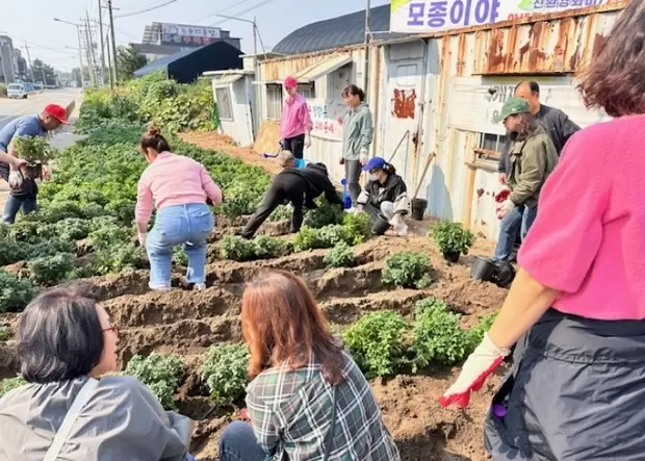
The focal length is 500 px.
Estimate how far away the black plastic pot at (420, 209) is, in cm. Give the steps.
Edges: (419, 198), (419, 220)
Real size ≈ 36.7 cm
Size in pixels = 220 - 198 = 22 px
Depth = focal length * real size / size in pixels = 500 * 36.7 / 22 = 834.1 cm
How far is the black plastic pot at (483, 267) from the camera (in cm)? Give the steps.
Edges: (471, 269), (496, 269)
Real size ≈ 26.0 cm
Size in pixels = 496 - 471 = 25 px
Depth = focal length * real size / size in pixels = 500 * 26.0 / 25 = 520.0 cm
